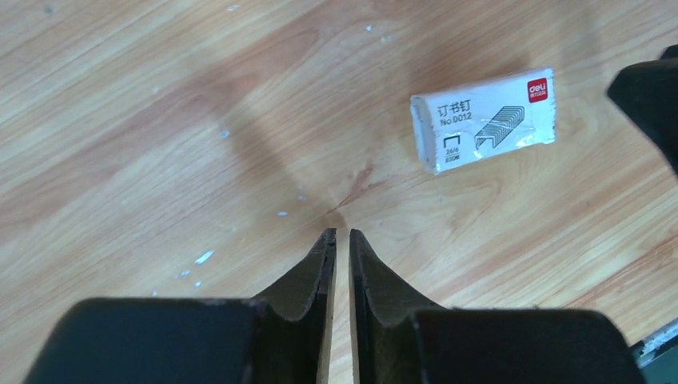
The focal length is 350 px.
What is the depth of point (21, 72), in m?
0.114
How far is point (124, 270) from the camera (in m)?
0.143
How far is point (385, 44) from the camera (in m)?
0.136
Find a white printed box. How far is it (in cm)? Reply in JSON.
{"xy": [484, 119], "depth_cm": 13.4}
